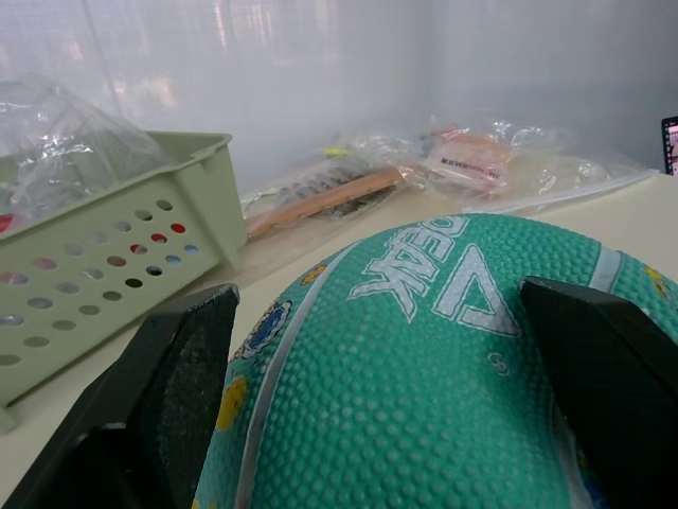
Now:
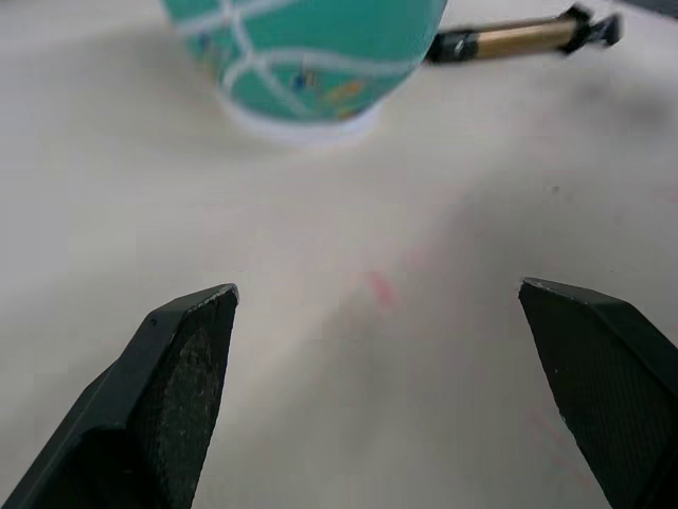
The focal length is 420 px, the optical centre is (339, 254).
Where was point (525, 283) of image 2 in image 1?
on the gripper
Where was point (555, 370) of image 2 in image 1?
on the gripper
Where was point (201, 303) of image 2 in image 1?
on the gripper
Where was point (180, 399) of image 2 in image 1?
on the gripper
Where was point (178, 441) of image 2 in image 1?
on the gripper
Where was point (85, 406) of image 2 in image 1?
on the gripper
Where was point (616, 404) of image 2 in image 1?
on the gripper
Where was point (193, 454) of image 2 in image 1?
on the gripper
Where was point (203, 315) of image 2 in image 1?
on the gripper
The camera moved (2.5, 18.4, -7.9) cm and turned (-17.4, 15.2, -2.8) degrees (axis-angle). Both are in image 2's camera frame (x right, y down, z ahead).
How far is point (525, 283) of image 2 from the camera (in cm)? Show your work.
In image 1: it moves with the camera, so can't triangulate
Estimated depth: about 10.1 cm
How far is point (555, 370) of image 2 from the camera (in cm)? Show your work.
In image 1: it moves with the camera, so can't triangulate
Estimated depth: about 8.7 cm
